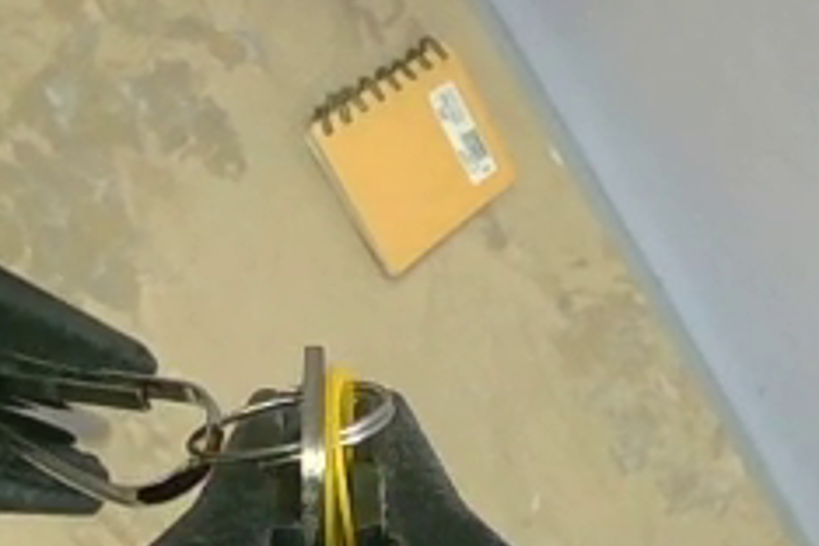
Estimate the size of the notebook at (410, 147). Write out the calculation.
True size ≈ 8.4 cm
Edges: (367, 77), (459, 225)
Size in the image = √((459 - 367)² + (225 - 77)²) = 174 px
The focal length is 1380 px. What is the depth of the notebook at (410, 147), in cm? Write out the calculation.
Depth = focal length · true size / size in the image = 1380 · 8.4 / 174 = 66.6 cm
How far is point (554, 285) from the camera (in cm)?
71.1
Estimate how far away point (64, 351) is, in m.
0.137
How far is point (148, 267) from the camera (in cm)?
56.9
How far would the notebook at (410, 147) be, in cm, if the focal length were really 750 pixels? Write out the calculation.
Depth = focal length · true size / size in the image = 750 · 8.4 / 174 = 36.2 cm
